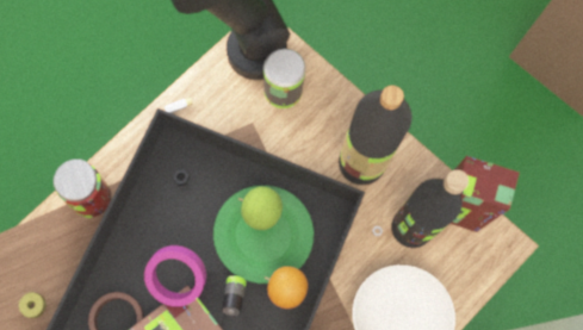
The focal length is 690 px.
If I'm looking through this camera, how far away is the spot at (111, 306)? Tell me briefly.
The camera depth at the spot at (111, 306) is 1.20 meters.
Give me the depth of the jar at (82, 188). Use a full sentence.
Looking through the camera, the jar at (82, 188) is about 1.14 meters away.
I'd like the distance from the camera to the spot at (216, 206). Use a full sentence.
The camera sees the spot at (216, 206) at a depth of 1.27 meters.
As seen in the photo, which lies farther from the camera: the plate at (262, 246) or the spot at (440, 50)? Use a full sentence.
Of the two, the plate at (262, 246) and the spot at (440, 50), the farther is the spot at (440, 50).
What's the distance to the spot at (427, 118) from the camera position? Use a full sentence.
The range from the camera to the spot at (427, 118) is 2.14 meters.
